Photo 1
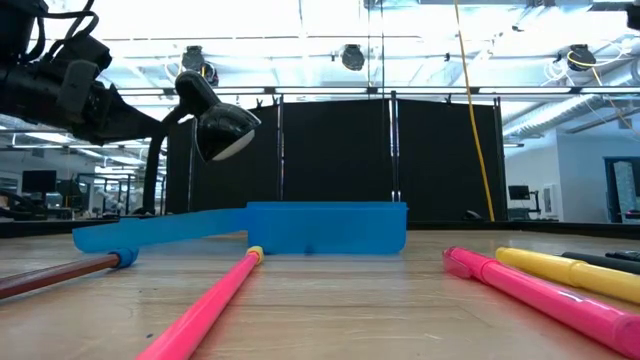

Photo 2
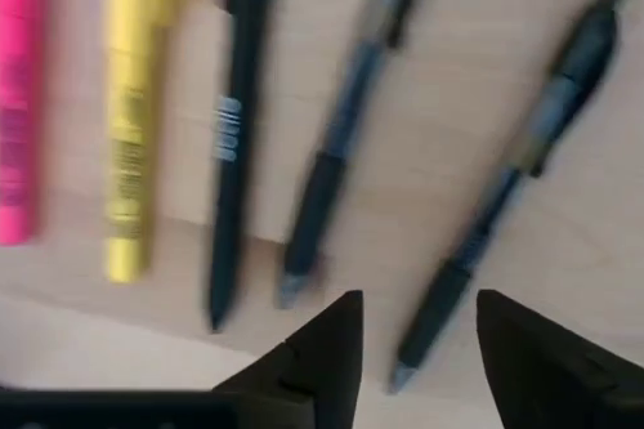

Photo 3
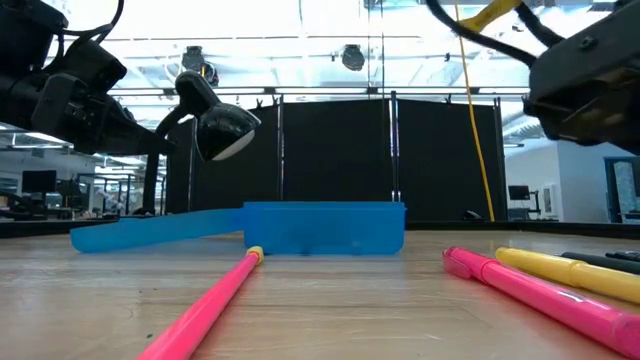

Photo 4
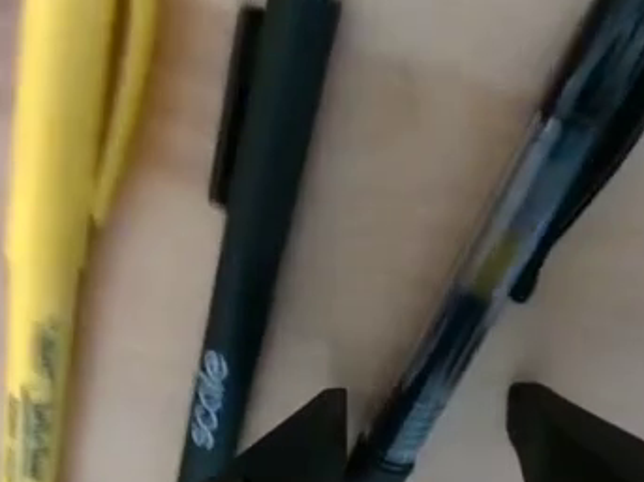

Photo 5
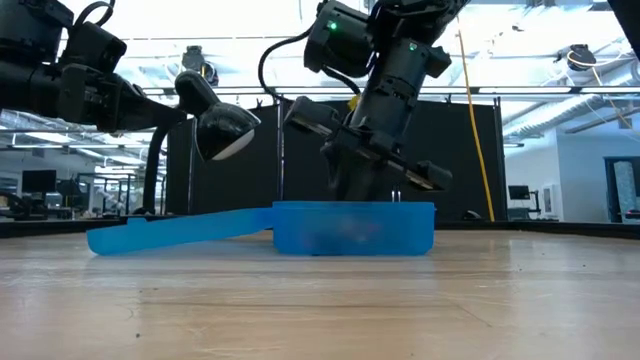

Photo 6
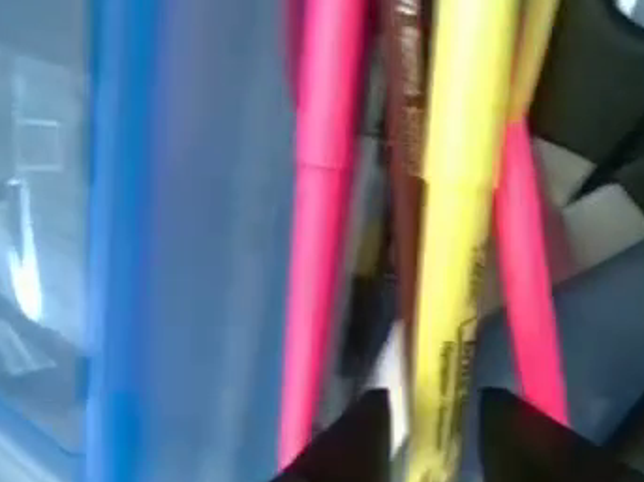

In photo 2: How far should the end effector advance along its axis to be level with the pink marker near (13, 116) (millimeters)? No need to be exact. About 36 millimetres, forward only.
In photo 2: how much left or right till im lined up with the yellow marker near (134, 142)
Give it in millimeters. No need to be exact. Should be 85 millimetres left.
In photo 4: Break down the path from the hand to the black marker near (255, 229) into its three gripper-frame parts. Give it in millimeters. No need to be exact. Should be 28 millimetres left, 34 millimetres up and 6 millimetres back.
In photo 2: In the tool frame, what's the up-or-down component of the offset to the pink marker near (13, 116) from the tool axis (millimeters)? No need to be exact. Move 45 millimetres up.
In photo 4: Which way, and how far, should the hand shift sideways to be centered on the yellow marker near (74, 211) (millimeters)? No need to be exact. Looks like 56 millimetres left.
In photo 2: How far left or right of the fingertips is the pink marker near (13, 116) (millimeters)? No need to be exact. 123 millimetres left, more or less.
